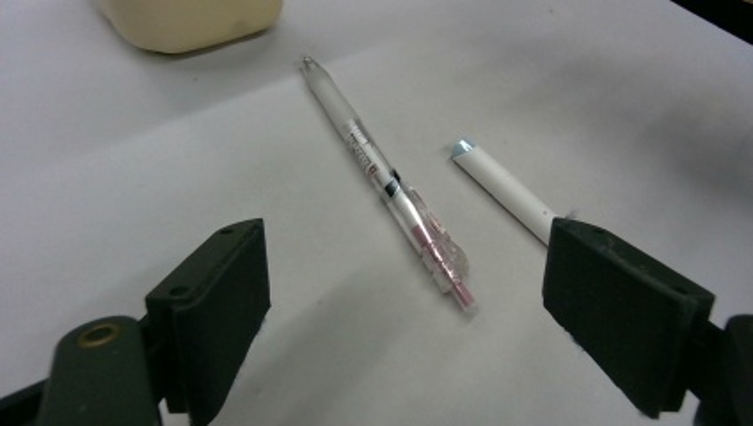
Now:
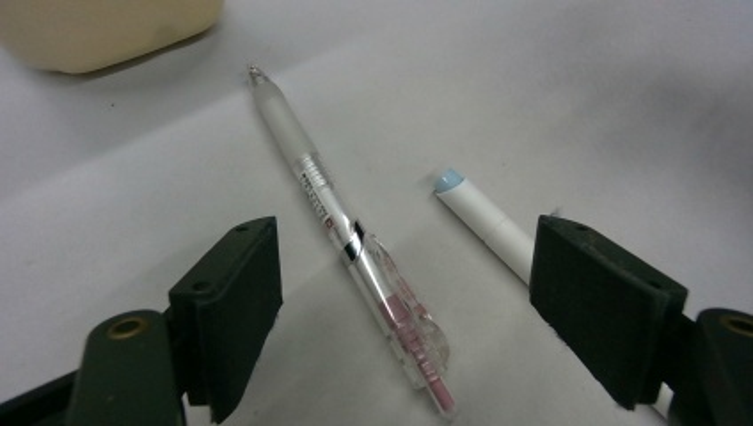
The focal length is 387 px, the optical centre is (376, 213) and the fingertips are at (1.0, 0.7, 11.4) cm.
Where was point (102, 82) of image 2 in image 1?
[185, 63]
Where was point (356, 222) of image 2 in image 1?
[393, 170]
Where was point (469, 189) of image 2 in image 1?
[480, 152]
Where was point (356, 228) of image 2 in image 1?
[393, 174]
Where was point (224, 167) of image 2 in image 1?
[285, 129]
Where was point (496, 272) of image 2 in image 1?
[502, 217]
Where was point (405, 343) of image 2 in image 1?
[435, 255]
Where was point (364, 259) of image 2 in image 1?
[402, 194]
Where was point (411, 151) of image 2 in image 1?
[431, 127]
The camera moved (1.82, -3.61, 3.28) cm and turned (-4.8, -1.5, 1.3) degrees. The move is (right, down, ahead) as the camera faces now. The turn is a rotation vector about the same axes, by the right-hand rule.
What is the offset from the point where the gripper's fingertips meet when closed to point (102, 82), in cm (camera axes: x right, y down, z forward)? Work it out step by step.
Match in image 1: (185, 63)
Lens distortion: small
With the camera's turn undone = (185, 63) rotated by (4.8, 1.5, -1.3) degrees = (187, 31)
Parallax in x = 187 - 102 = 85 px
Pixels from centre = 187 - 376 = -189 px
Depth = (focal length * move right - pixels from centre * move ahead) / parallax = (387 * 1.82 - (-189) * 3.28) / 85 = (704.34 - (-619.92)) / 85 = 1324.26 / 85 = 15.6 cm
Right of the camera = (x - centre x) * depth / focal length = (102 - 376) * 15.6 / 387 = -11.0 cm
Down from the camera = (y - centre y) * depth / focal length = (82 - 213) * 15.6 / 387 = -5.3 cm
From the fingertips = (right, down, depth) - fingertips = (-11.0, -5.3, 15.6) - (1.0, 0.7, 11.4) = (-12.0, -6.0, 4.2) cm
Between the fingers? no
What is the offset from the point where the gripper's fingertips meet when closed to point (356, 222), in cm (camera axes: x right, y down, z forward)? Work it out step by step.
Match in image 1: (393, 170)
Lens distortion: small
With the camera's turn undone = (393, 170) rotated by (4.8, 1.5, -1.3) degrees = (402, 136)
Parallax in y = 136 - 222 = -86 px
Pixels from centre = 136 - 213 = -77 px
Depth = (focal length * move down - pixels from centre * move ahead) / parallax = (387 * (-3.61) - (-77) * 3.28) / (-86) = (-1397.07 - (-252.56)) / (-86) = -1144.51 / (-86) = 13.3 cm
Right of the camera = (x - centre x) * depth / focal length = (356 - 376) * 13.3 / 387 = -0.7 cm
Down from the camera = (y - centre y) * depth / focal length = (222 - 213) * 13.3 / 387 = 0.3 cm
From the fingertips = (right, down, depth) - fingertips = (-0.7, 0.3, 13.3) - (1.0, 0.7, 11.4) = (-1.7, -0.4, 1.9) cm
Between the fingers? no
